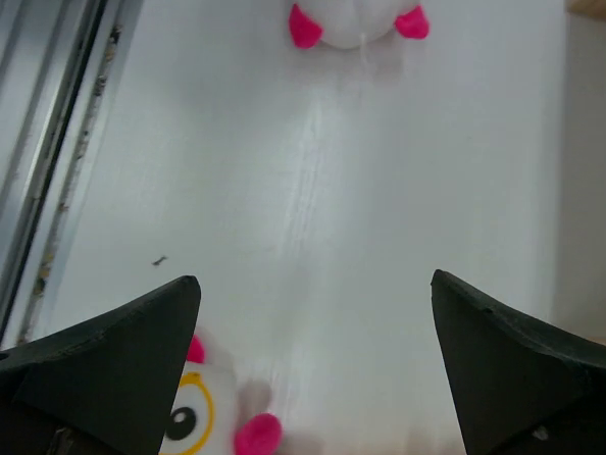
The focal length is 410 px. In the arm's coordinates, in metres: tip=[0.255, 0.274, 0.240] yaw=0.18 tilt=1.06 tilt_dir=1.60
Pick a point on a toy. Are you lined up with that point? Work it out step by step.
Toy: at (343, 14)
Spot straight below the gripper: (264, 293)
Offset right in the image ≈ 0.054 m
Offset up in the image ≈ 0.225 m
Image right, in the arm's axes = (cos(yaw), sin(yaw)) = (cos(0.18), sin(0.18)) = (0.984, 0.179)
Image up, in the arm's axes = (-sin(yaw), cos(yaw)) = (-0.179, 0.984)
Move = offset right × image right + offset up × image up = 0.054 × (0.984, 0.179) + 0.225 × (-0.179, 0.984) = (0.013, 0.231) m
Goal = tip + move = (0.255, 0.274) + (0.013, 0.231) = (0.268, 0.505) m
Distance to move = √(0.013² + 0.231²) = 0.231 m
Lined up (within 0.02 m)? 0.231 ≥ 0.02, so no
